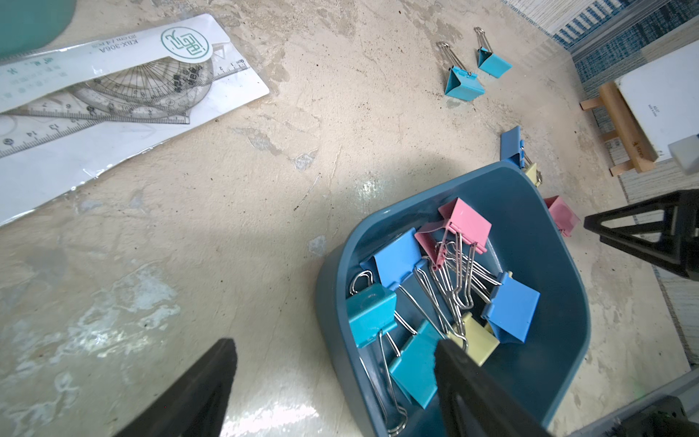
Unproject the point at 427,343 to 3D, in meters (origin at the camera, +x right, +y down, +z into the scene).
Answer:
(0.067, 0.096, 0.192)

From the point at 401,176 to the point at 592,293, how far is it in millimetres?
345

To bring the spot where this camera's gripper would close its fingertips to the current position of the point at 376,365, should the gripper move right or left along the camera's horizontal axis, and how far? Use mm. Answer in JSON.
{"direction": "right", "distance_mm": 26}

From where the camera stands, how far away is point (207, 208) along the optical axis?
16.1 cm

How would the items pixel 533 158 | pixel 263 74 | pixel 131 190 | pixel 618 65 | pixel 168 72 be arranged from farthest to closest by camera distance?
pixel 618 65 > pixel 533 158 > pixel 263 74 > pixel 168 72 > pixel 131 190

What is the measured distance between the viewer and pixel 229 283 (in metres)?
0.15

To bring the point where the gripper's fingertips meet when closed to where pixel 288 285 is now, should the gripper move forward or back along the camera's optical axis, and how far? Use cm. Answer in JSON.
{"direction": "forward", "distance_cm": 7.5}

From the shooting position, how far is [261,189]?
180 millimetres

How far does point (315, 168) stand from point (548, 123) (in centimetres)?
47.8

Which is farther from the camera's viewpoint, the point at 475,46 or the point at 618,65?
the point at 618,65

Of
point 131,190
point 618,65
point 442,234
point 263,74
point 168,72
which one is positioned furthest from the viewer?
point 618,65

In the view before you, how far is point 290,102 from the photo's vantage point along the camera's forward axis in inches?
8.26

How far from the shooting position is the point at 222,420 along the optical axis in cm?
8.3

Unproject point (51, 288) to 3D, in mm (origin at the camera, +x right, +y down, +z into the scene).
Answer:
(-144, 35, 121)

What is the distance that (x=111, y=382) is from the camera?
12.2cm

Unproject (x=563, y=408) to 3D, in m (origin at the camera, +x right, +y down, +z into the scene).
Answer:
(0.233, 0.192, 0.255)

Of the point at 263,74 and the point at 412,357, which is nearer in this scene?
the point at 412,357

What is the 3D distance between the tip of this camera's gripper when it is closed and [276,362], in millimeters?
81

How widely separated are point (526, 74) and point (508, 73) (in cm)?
7.0

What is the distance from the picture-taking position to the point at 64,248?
12.7 centimetres

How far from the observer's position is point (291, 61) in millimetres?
222

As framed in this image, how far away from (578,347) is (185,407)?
26.8cm

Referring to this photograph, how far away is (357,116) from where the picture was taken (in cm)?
23.9

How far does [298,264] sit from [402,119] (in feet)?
0.61

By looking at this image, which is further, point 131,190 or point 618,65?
point 618,65

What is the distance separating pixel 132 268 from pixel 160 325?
0.03 meters

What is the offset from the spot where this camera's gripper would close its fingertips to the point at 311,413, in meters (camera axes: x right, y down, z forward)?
(-0.019, 0.068, 0.059)
